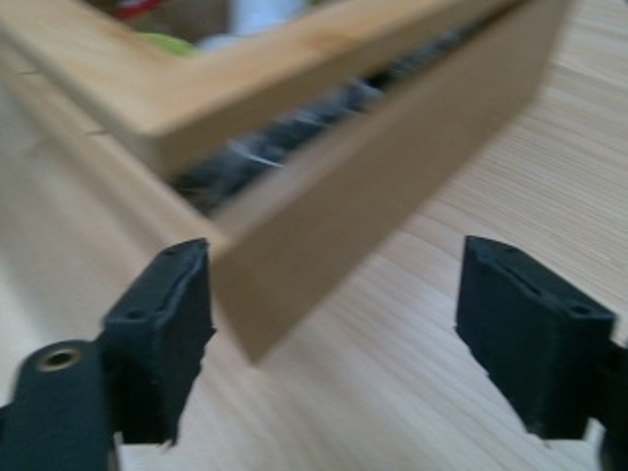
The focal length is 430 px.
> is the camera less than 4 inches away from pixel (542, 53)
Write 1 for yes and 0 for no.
0
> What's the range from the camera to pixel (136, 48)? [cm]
About 10.6 centimetres from the camera.
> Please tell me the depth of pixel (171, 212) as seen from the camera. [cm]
Roughly 12.8 centimetres from the viewpoint.
